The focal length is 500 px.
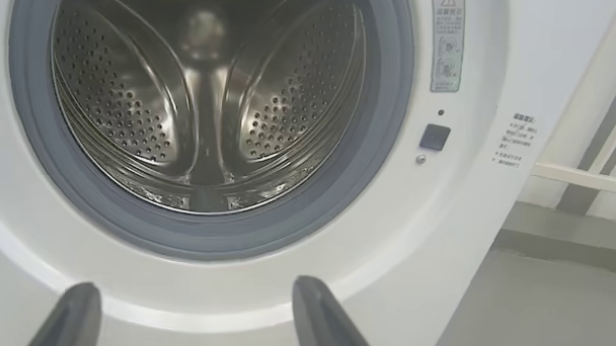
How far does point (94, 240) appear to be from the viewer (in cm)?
44.9

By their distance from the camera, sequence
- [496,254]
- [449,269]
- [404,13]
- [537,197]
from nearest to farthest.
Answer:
[404,13], [449,269], [496,254], [537,197]

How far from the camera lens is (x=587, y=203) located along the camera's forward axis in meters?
1.822

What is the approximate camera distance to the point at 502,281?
52.81 inches

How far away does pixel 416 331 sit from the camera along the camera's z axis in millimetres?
549

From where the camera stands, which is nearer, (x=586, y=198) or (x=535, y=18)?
(x=535, y=18)

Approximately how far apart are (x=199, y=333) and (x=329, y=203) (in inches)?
7.40

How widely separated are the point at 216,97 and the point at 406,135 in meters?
0.375

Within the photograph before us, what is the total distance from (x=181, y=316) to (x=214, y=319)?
3.4 centimetres

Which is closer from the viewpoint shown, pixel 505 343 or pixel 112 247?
pixel 112 247

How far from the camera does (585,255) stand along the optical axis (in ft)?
5.192

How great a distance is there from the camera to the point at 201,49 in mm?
741

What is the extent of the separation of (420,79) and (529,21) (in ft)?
0.286

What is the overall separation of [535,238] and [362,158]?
1.231 m

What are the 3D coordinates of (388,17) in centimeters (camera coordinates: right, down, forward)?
(6.1, -12.0, 43.1)

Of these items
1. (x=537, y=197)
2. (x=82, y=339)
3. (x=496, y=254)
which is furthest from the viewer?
(x=537, y=197)

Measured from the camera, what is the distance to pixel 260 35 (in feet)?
2.448

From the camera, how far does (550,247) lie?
1.555 meters

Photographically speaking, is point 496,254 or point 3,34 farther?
point 496,254

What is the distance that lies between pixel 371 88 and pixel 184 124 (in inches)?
15.05

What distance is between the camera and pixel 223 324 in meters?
0.502

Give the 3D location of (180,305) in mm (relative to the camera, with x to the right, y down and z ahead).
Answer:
(-130, 137, 494)

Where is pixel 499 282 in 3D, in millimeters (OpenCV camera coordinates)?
(478, 283, 1337)
